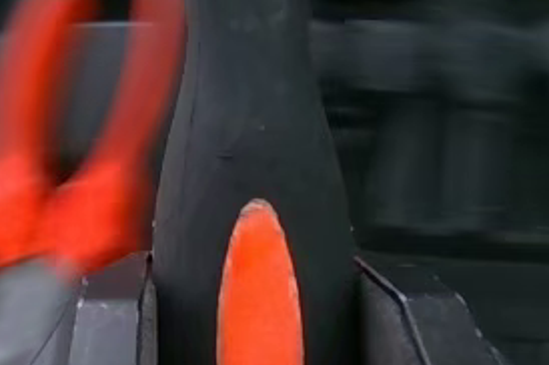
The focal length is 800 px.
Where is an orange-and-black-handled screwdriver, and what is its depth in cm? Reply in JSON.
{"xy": [249, 255], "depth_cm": 7.8}
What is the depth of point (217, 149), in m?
0.083
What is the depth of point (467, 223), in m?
0.173
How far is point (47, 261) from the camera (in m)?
0.195
